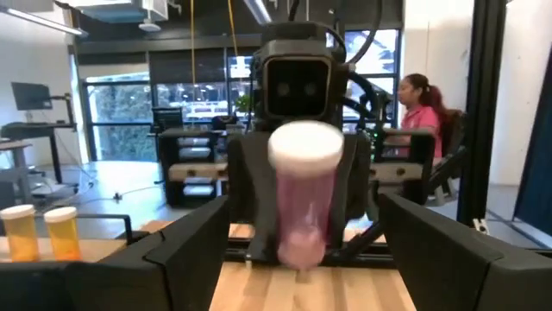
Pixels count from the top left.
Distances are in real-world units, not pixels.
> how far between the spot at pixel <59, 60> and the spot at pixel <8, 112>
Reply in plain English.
Straight line: 4 feet.
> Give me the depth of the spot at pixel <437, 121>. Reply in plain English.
Close to 6 feet.
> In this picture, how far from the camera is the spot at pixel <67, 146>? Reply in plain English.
It's 12 feet away.
